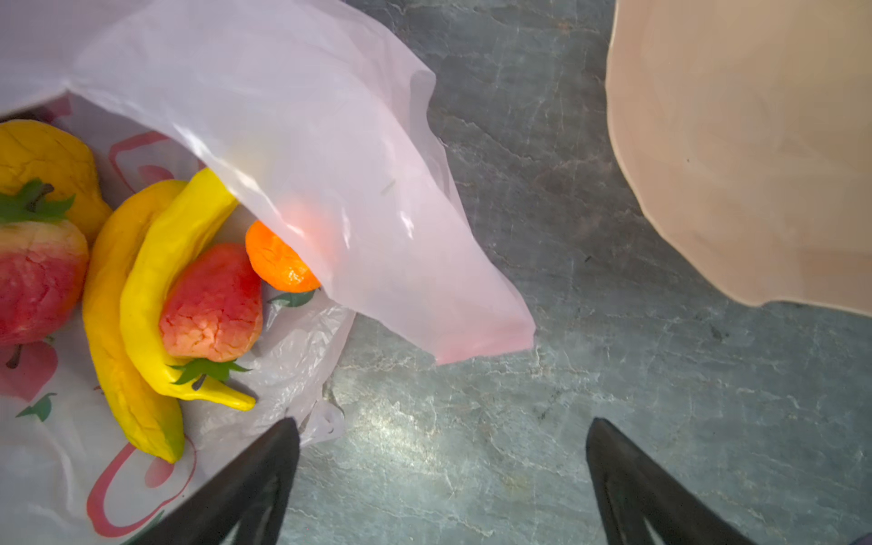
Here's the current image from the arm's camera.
Lateral shift needed to align the end effector with the tangerine in inches?
Answer:
left by 4.0 in
How far does the arm still need to advance before the fingertips are even with the tangerine in inches?
Answer:
4.3 in
